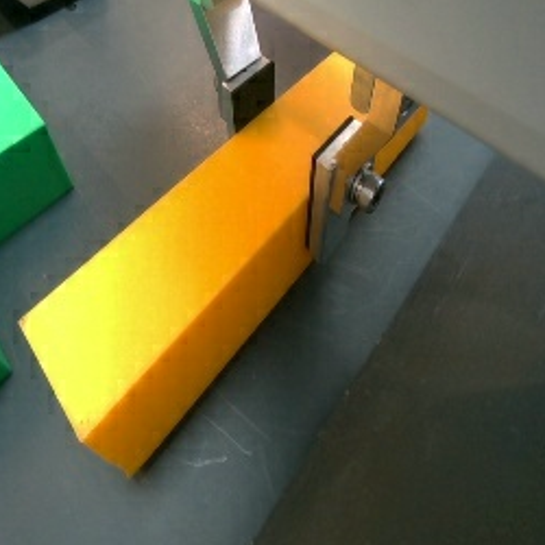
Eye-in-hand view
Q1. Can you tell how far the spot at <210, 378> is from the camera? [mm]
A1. About 121 mm

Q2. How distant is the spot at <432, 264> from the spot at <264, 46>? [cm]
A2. About 15.7 cm

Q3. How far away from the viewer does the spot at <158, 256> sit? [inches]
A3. About 4.1 in

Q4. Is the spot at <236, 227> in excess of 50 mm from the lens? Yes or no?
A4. Yes

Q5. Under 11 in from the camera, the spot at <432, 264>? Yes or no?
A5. Yes

